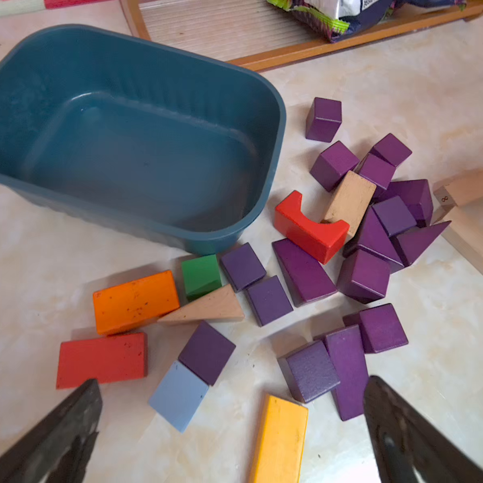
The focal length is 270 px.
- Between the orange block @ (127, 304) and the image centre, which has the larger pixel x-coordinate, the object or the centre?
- the centre
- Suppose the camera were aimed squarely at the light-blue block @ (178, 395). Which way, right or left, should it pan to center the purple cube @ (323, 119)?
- right
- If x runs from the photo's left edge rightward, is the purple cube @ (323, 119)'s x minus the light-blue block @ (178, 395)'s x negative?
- no
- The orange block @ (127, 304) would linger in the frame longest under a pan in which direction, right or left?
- left
